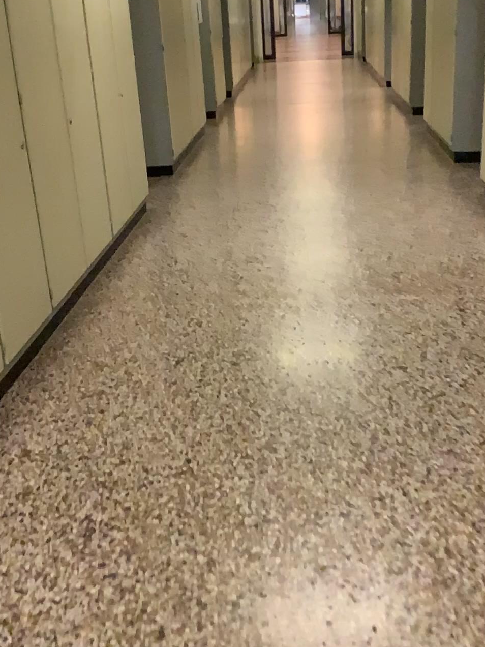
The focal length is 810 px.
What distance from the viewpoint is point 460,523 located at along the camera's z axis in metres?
2.43

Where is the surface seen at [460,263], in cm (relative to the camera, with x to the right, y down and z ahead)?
(127, -35, 463)

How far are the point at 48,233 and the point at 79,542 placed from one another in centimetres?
180

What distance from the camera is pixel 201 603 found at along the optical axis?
86.5 inches

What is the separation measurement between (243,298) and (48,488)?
182 cm

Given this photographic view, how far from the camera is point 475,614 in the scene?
2.08 metres

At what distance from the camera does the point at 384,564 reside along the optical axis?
2282 millimetres

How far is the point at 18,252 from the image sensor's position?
11.3 feet

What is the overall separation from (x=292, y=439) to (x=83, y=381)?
3.43ft

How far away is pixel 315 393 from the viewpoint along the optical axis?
10.7ft

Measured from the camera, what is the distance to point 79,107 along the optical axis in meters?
4.35

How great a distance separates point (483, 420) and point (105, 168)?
9.53 ft

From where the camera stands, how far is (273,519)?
2519 mm

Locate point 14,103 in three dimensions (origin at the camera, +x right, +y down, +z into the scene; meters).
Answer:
(-0.96, -0.93, 3.41)

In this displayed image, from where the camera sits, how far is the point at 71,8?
13.8 feet

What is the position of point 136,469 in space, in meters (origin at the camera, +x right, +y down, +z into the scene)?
(-0.36, 0.50, 2.83)
